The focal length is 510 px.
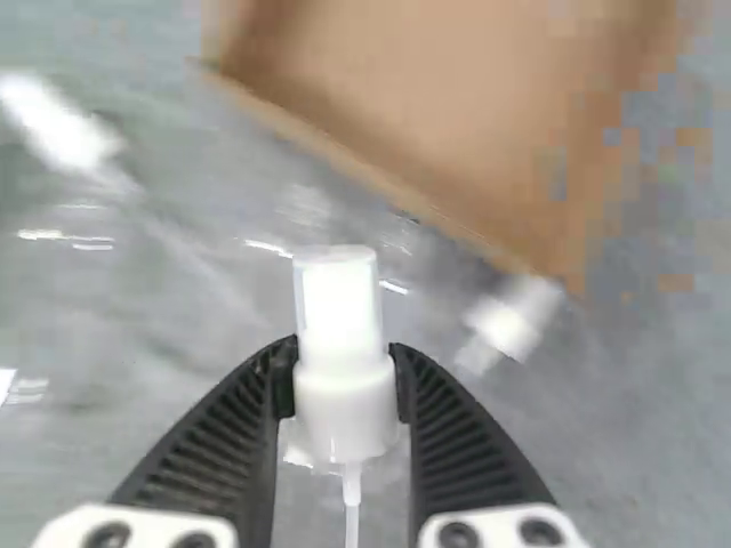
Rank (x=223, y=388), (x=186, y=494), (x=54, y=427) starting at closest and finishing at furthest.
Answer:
(x=186, y=494)
(x=223, y=388)
(x=54, y=427)

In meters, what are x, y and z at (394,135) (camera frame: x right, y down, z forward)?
(0.009, -0.067, 0.246)

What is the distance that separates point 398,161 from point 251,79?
3.01 inches

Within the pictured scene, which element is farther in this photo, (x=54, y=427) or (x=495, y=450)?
(x=54, y=427)

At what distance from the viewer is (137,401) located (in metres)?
0.231

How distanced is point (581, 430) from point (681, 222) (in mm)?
115

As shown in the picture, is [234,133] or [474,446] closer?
[474,446]

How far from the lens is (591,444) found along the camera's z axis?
24.8cm

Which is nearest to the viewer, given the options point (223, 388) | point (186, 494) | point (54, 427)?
point (186, 494)

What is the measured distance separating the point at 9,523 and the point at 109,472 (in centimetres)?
4.8

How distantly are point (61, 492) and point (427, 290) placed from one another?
7.35 inches

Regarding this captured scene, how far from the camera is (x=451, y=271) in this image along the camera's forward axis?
24.7 centimetres

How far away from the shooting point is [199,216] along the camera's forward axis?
23.4cm

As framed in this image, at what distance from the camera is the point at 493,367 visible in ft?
0.798

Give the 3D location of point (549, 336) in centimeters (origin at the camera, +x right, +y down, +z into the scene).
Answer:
(8.2, 2.9, 24.4)

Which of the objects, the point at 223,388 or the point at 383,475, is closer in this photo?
the point at 223,388

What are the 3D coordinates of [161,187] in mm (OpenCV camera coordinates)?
(-96, -39, 231)

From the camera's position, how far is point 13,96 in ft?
0.734

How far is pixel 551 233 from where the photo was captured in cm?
25.1

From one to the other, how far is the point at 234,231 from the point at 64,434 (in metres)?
0.116

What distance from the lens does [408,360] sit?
0.415 feet

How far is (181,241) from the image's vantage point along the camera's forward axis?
0.764ft

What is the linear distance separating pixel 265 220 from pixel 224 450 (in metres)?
0.157
